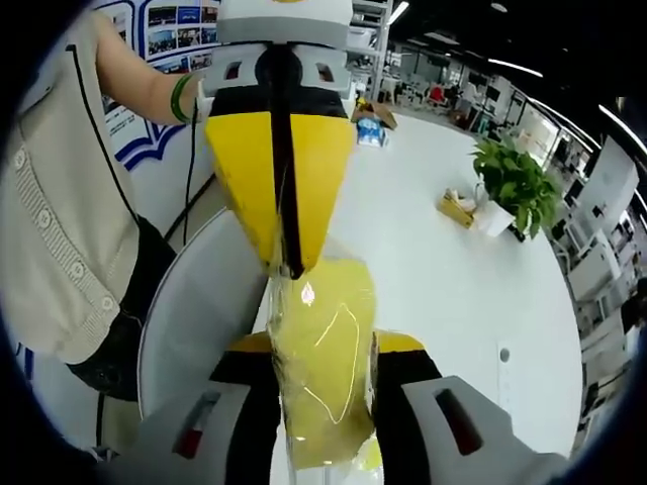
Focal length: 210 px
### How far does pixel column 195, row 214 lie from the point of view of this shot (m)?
1.674 m

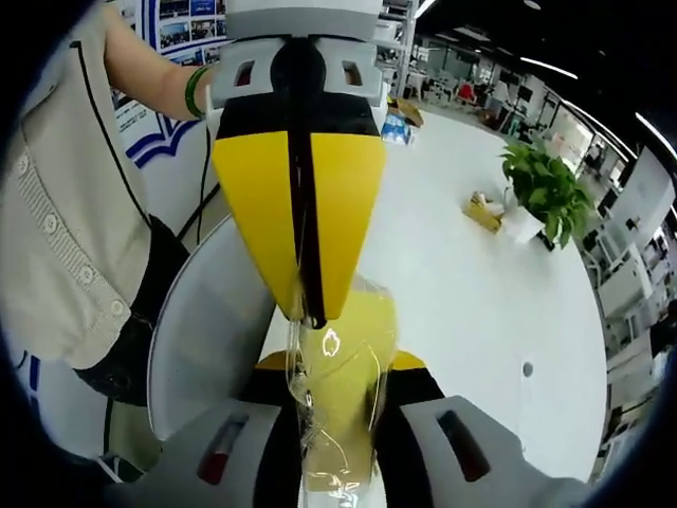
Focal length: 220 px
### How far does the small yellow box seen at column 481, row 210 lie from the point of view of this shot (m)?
0.588 m

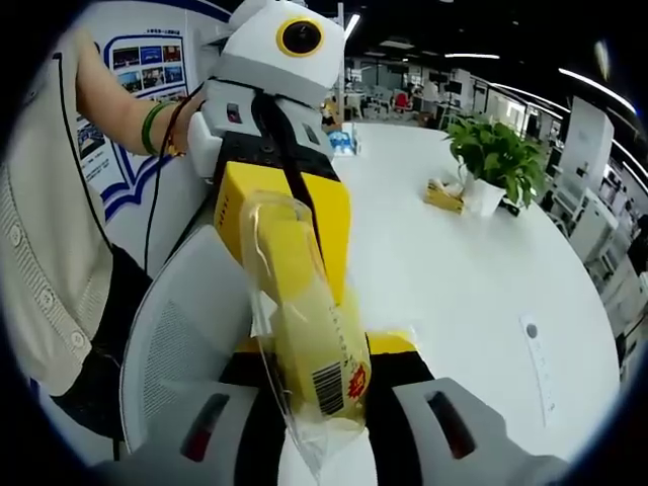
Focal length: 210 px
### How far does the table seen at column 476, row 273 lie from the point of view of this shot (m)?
0.421 m

